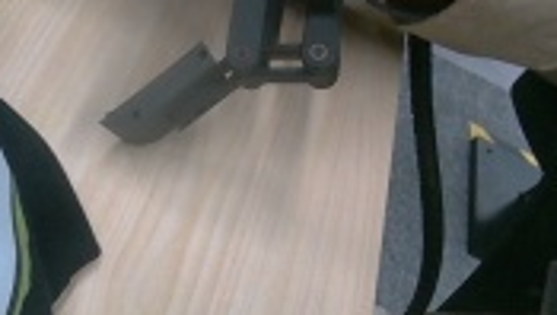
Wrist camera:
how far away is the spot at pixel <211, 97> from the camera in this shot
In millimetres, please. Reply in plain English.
The image puts the spot at pixel <211, 97> at a depth of 221 mm.
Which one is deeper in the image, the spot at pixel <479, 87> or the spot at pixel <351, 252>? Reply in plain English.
As for the spot at pixel <351, 252> and the spot at pixel <479, 87>, the farther away is the spot at pixel <479, 87>.
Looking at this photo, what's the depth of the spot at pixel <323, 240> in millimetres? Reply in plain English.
From the lens, the spot at pixel <323, 240> is about 251 mm away.
